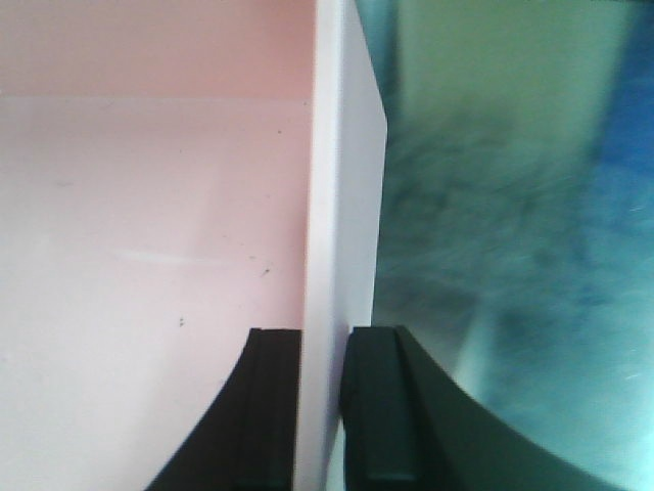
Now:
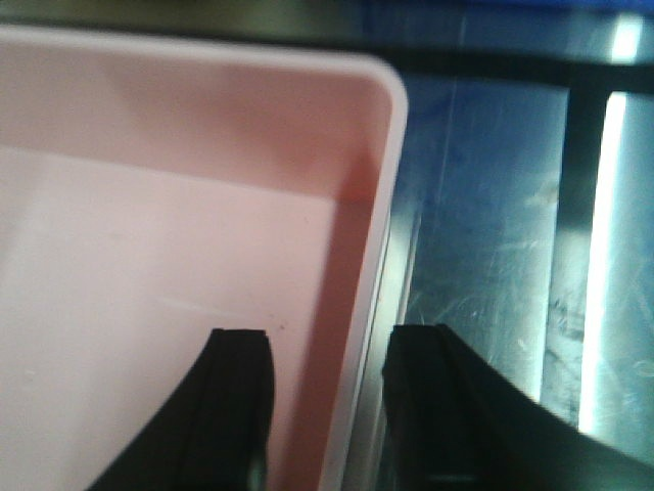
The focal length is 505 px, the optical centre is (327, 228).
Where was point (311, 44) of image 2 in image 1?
out of view
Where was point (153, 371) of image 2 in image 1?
[561, 172]
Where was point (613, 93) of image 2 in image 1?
out of view
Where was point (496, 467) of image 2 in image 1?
on the gripper
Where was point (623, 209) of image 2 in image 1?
out of view
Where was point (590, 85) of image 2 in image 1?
out of view
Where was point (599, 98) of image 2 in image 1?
out of view
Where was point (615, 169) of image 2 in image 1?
out of view
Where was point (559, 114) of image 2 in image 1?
out of view
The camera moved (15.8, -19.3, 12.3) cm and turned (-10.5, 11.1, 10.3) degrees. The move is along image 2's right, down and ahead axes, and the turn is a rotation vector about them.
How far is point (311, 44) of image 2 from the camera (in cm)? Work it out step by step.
In image 1: out of view, so can't triangulate
Depth ≈ 27.4 cm
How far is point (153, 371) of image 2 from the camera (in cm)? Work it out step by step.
In image 1: (561, 172)
Lens distortion: small
With the camera's turn undone = (561, 172) rotated by (10.5, -11.1, -10.3) degrees = (437, 50)
Shift in y = 50 − 371 = -321 px
Pixels from centre = 50 − 228 = -178 px
Depth = (focal length × move down − pixels from centre × move ahead) ÷ shift = (505 × (-19.3) − (-178) × 12.3) ÷ (-321) = (-9746.5 − (-2189.4)) ÷ (-321) = -7557.1 ÷ (-321) = 23.5 cm
